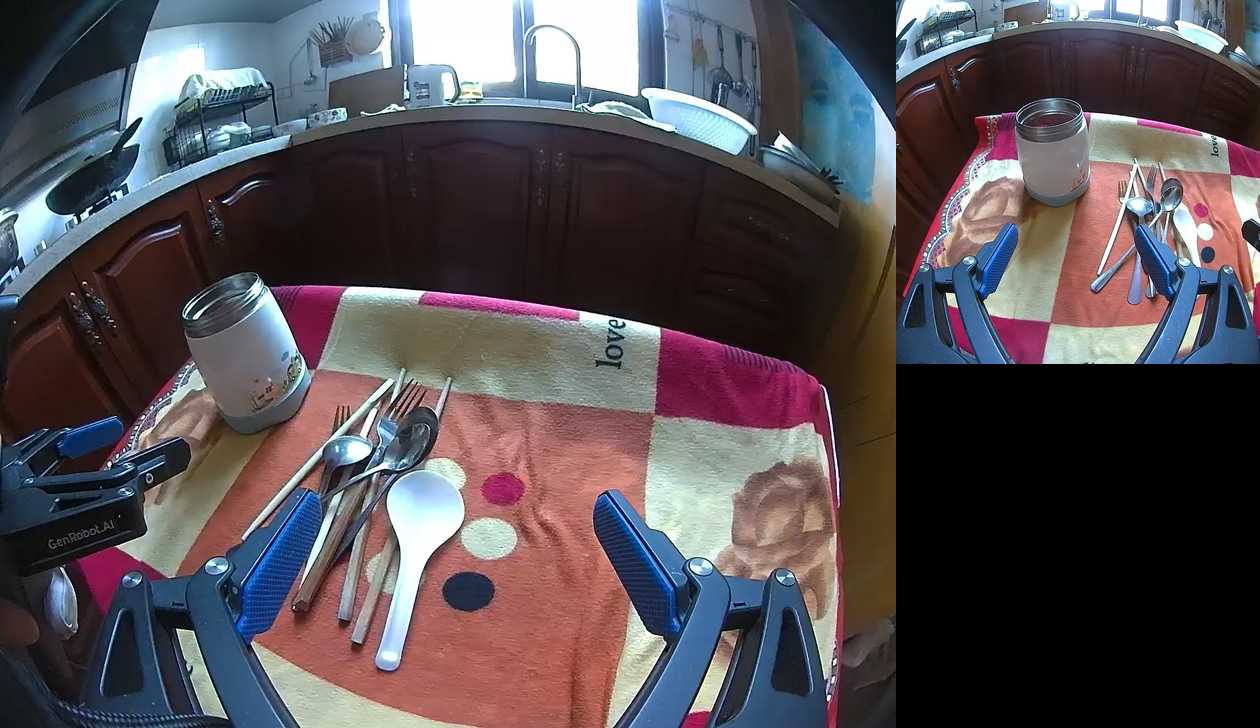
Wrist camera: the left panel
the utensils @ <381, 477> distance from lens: 25.9 centimeters
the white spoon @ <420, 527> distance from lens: 22.6 centimeters
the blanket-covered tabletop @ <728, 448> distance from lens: 24.0 centimeters
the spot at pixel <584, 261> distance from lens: 87.2 centimeters
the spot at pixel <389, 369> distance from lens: 34.6 centimeters
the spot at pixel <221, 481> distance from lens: 25.9 centimeters
